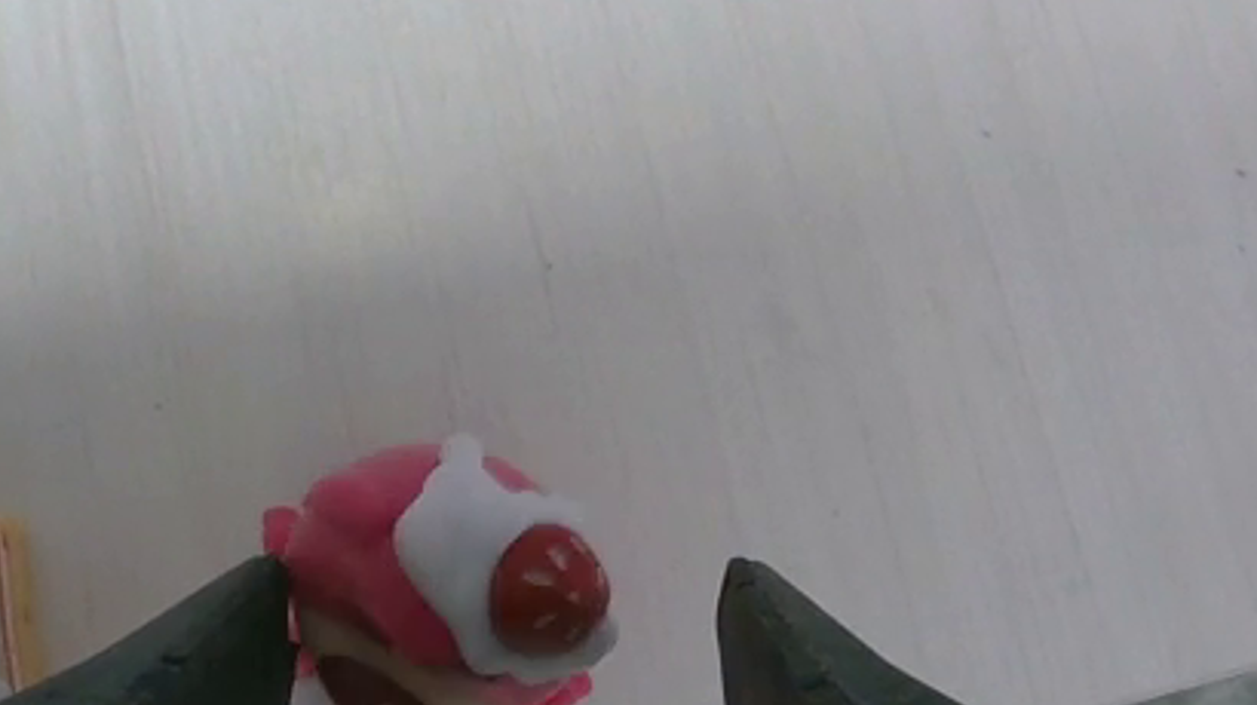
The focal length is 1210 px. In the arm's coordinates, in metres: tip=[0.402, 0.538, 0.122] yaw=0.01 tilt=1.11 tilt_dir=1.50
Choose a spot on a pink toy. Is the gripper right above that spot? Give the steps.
Pink toy: pixel (449, 590)
Going straight down, the gripper lands at: (500, 587)
Gap right in the picture ~ -0.008 m
Gap up in the picture ~ -0.003 m
Picture right, in the arm's axes = (cos(yaw), sin(yaw)) = (cos(0.01), sin(0.01)) = (1.000, 0.010)
Picture up, in the arm's axes = (-sin(yaw), cos(yaw)) = (-0.010, 1.000)
Move = gap right * picture right + gap up * picture up = -0.008 * (1.000, 0.010) + (-0.003) * (-0.010, 1.000) = (-0.008, -0.003) m
Goal = tip + move = (0.402, 0.538) + (-0.008, -0.003) = (0.394, 0.535) m
Length of the move = sqrt((-0.008)**2 + (-0.003)**2) = 0.009 m
Lined up (within 0.02 m)? 0.009 < 0.02, so yes
